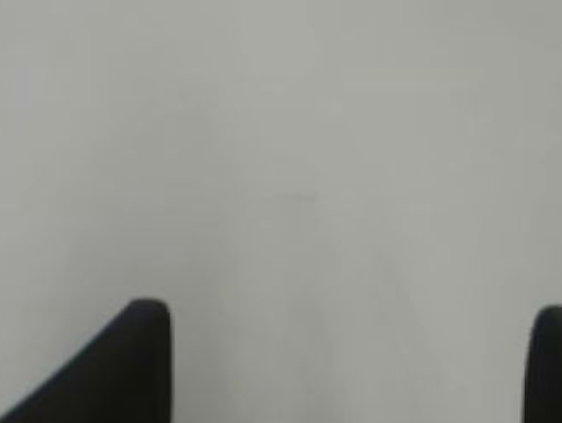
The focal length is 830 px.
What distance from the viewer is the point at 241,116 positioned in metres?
0.371

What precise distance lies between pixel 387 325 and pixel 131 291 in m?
0.097

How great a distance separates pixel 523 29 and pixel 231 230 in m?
0.174

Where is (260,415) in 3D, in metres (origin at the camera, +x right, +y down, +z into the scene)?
(-0.006, 0.069, 0.295)

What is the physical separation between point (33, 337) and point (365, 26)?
20.4 centimetres

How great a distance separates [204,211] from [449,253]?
0.100m

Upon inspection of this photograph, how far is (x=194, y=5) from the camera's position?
0.413m

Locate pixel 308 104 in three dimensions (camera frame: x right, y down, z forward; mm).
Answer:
(12, -48, 372)

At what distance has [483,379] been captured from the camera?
296mm

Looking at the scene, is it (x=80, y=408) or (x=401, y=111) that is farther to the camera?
(x=401, y=111)

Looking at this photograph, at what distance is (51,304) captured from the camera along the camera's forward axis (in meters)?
0.325

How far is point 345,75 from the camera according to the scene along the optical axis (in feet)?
1.249

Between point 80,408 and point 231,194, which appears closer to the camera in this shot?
point 80,408

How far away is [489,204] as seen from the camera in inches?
13.22

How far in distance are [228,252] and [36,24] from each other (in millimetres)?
166

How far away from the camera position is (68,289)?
12.92 inches

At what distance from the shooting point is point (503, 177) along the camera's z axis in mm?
343

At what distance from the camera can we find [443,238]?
12.93 inches

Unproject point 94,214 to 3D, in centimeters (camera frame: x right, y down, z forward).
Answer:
(-7.5, 0.1, 34.6)

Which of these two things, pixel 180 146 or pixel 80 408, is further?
pixel 180 146

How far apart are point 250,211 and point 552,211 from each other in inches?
4.83
